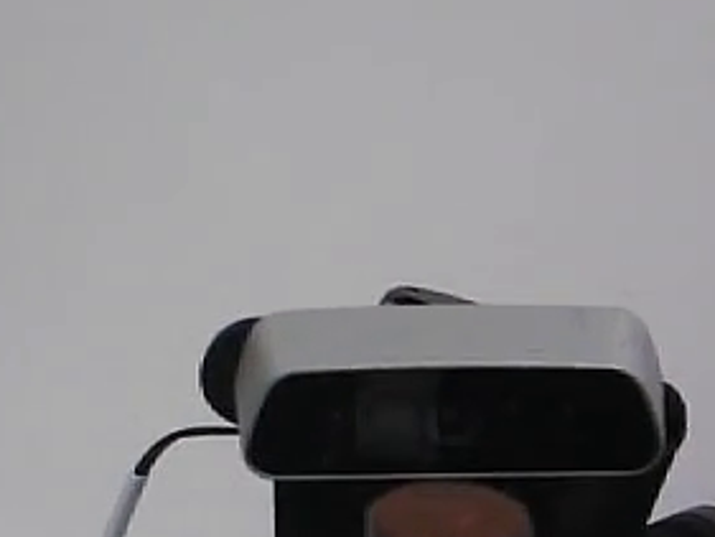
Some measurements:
Question: Distance of the point at column 215, row 67 from camera < 30 centimeters? Write 1 for yes and 0 for no.
Answer: 0

Question: How far away does the point at column 123, row 400 sit from the point where this was shot?
Answer: 73.9 centimeters

Question: Between the point at column 563, row 390 and the point at column 161, row 271, what's the distance?
Answer: 53.5 centimeters

Question: Which sits further from the lens, the point at column 563, row 390 or the point at column 400, row 164?
Answer: the point at column 400, row 164

Question: I'd like the distance from the camera to the point at column 281, row 181.
Answer: 70.1 centimeters

Question: Depth reading at the point at column 161, row 271?
Answer: 72.1 centimeters

